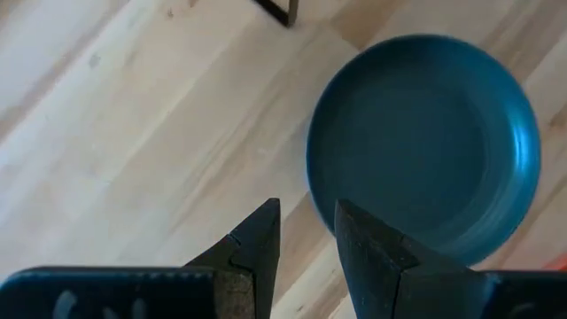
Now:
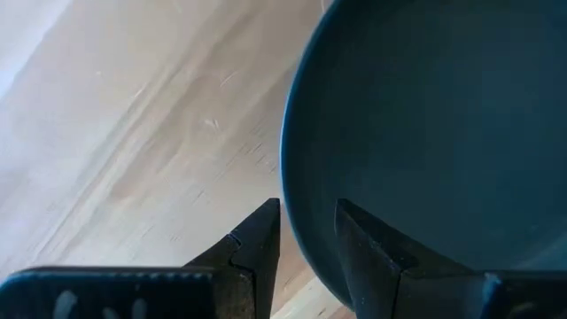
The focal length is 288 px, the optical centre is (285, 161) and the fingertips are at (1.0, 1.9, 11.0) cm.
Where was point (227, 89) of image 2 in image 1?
[270, 130]
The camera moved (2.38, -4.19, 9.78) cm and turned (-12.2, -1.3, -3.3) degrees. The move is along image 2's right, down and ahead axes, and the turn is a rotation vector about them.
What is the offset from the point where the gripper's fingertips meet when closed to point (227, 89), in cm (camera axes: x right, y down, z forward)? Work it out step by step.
Same point in image 1: (270, 130)
Lens distortion: small
Without the rotation = (270, 130) rotated by (12.2, 1.3, 3.3) degrees = (280, 65)
Parallax in x = 280 - 227 = 53 px
Pixels from centre = 280 - 285 = -5 px
Depth = (focal length × move right - pixels from centre × move ahead) / parallax = (288 × 2.38 - (-5) × 9.78) / 53 = (685.44 - (-48.9)) / 53 = 734.34 / 53 = 13.9 cm
Right of the camera = (x - centre x) × depth / focal length = (227 - 285) × 13.9 / 288 = -2.8 cm
Down from the camera = (y - centre y) × depth / focal length = (89 - 161) × 13.9 / 288 = -3.5 cm
Offset = (right, down, depth) - fingertips = (-2.8, -3.5, 13.9) - (1.0, 1.9, 11.0) = (-3.8, -5.4, 2.9) cm
Between the fingers? no
